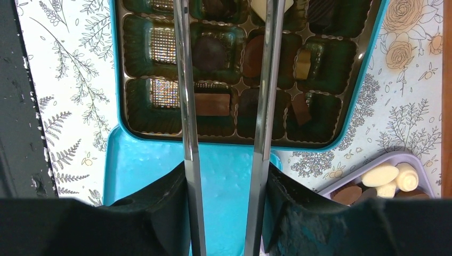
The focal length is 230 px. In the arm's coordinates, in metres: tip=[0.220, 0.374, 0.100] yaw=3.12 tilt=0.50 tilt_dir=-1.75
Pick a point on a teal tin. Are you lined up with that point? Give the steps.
Teal tin: pixel (145, 149)
Spot straight below the gripper: (223, 135)
Offset right in the image ≈ -0.079 m
Offset up in the image ≈ -0.034 m
Image right, in the arm's axes = (cos(yaw), sin(yaw)) = (cos(3.12), sin(3.12)) = (-1.000, 0.022)
Image up, in the arm's axes = (-sin(yaw), cos(yaw)) = (-0.022, -1.000)
Move = offset right · image right + offset up · image up = -0.079 · (-1.000, 0.022) + (-0.034) · (-0.022, -1.000) = (0.080, 0.032) m
Goal = tip + move = (0.220, 0.374) + (0.080, 0.032) = (0.300, 0.406) m
Length of the move = √(0.080² + 0.032²) = 0.086 m
Lined up (within 0.02 m)? 0.086 ≥ 0.02, so no
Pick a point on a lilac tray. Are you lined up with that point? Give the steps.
Lilac tray: pixel (396, 157)
Spot straight below the gripper: (223, 135)
Offset right in the image ≈ 0.204 m
Offset up in the image ≈ -0.057 m
Image right, in the arm's axes = (cos(yaw), sin(yaw)) = (cos(3.12), sin(3.12)) = (-1.000, 0.022)
Image up, in the arm's axes = (-sin(yaw), cos(yaw)) = (-0.022, -1.000)
Move = offset right · image right + offset up · image up = 0.204 · (-1.000, 0.022) + (-0.057) · (-0.022, -1.000) = (-0.203, 0.061) m
Goal = tip + move = (0.220, 0.374) + (-0.203, 0.061) = (0.017, 0.435) m
Length of the move = √((-0.203)² + 0.061²) = 0.212 m
Lined up (within 0.02 m)? 0.212 ≥ 0.02, so no
